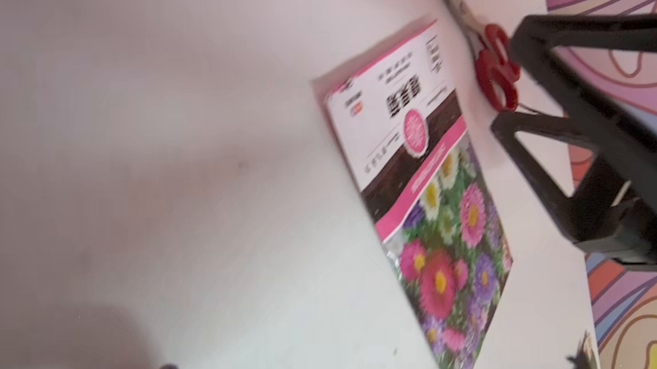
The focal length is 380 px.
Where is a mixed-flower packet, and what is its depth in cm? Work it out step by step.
Position in the image: (394, 112)
Edges: (379, 58), (476, 357)
Apparent size = sqrt((476 - 379)**2 + (357 - 58)**2) = 314 px
True size ~ 17.1 cm
Depth = focal length * true size / apparent size = 380 * 17.1 / 314 = 20.7 cm
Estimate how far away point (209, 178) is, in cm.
11.7
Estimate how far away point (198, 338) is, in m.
0.110
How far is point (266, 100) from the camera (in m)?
0.135
